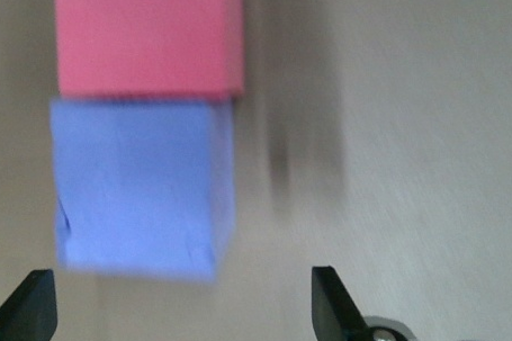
What's the left/right, up/down, in/out move that gets the jaws onto the purple block at pixel <144, 186>?
Left 1.3 cm, up 3.7 cm, back 1.1 cm.
